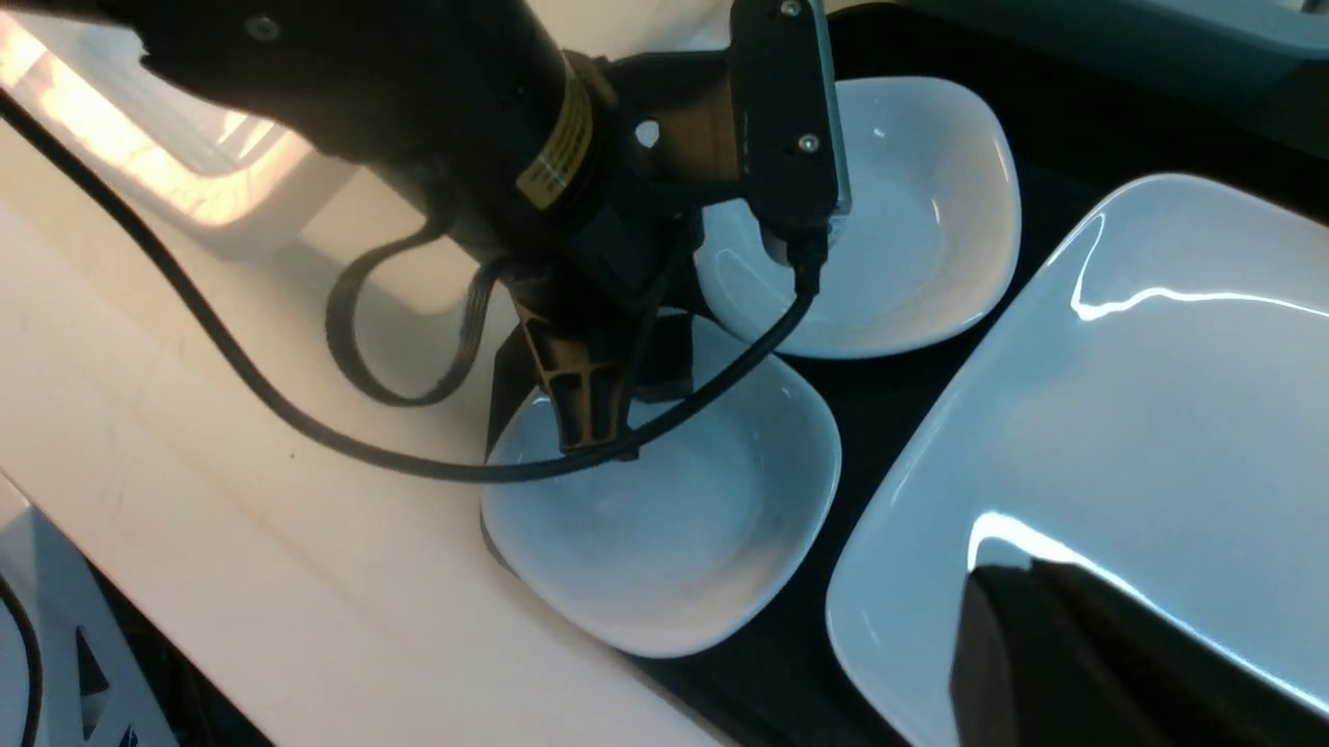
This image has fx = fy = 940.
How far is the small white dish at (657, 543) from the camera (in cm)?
35.8
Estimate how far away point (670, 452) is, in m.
0.384
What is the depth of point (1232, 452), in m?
0.333
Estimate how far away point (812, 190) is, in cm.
25.6
